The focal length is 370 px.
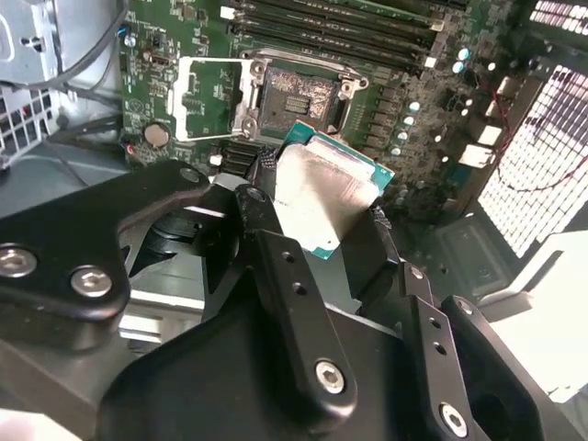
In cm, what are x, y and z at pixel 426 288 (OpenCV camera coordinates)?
(4.1, 2.2, 11.2)

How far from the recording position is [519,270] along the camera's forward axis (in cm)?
23.2

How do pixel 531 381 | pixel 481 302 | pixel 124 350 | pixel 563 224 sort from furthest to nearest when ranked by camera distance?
pixel 481 302, pixel 563 224, pixel 531 381, pixel 124 350

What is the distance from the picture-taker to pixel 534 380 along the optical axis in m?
0.090

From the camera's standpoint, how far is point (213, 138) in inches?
12.53

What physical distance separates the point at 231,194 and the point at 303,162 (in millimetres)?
34

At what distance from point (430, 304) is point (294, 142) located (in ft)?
0.236

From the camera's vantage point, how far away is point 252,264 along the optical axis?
0.290 ft

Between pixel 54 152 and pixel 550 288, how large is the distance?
401 millimetres

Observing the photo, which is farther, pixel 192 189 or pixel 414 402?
pixel 192 189

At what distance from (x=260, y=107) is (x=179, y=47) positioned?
75mm

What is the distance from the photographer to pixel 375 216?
14.5cm

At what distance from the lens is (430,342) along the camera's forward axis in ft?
0.274

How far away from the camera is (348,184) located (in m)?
0.142

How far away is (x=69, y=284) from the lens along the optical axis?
58 millimetres

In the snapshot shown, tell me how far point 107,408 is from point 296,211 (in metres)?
0.106

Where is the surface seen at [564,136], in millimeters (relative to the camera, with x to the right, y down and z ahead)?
(172, -52, 227)

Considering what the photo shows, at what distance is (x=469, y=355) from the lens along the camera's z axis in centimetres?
10.0

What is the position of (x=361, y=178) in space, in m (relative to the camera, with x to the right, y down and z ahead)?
(0.027, -0.016, 0.141)

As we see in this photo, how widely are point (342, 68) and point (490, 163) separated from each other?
0.142 meters

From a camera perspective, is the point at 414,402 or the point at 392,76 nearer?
the point at 414,402

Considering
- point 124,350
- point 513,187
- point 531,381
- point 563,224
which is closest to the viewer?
point 124,350

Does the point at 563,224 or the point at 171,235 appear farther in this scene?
the point at 563,224
